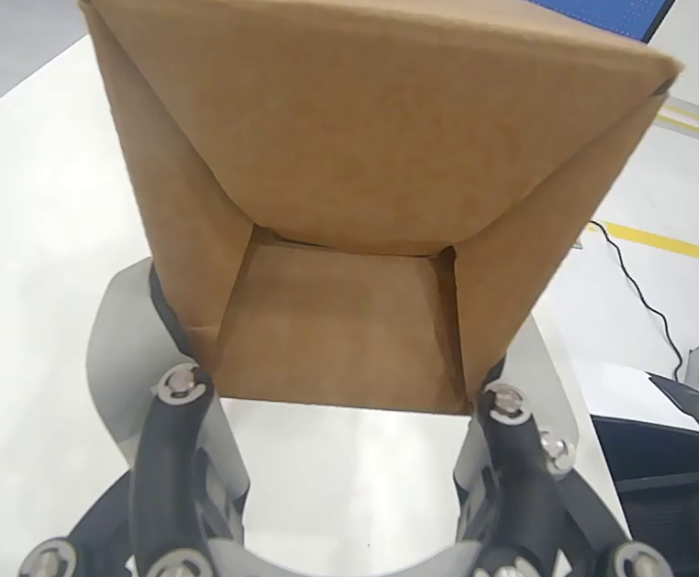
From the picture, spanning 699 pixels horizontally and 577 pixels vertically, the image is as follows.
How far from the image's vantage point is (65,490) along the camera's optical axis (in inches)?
8.94

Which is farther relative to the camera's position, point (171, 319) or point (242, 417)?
point (242, 417)

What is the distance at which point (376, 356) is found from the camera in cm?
10.6

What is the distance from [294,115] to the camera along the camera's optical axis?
2.58 inches

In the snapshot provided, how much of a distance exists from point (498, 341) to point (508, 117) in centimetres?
5.0

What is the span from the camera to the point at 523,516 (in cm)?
7.1

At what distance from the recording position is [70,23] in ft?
6.324

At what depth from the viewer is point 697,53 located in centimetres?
280.4

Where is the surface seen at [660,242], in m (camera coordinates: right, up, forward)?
(1.332, 0.197, 1.848)

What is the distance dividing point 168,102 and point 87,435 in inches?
9.87

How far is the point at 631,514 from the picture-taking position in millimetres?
646

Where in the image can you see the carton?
[375,112]

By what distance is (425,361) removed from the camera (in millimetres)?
107

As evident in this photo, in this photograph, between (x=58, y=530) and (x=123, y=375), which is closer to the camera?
(x=123, y=375)

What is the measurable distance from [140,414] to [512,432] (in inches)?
3.00

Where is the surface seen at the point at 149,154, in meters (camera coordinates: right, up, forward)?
(-0.034, 0.022, 0.073)

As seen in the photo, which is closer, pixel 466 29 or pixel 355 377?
pixel 466 29
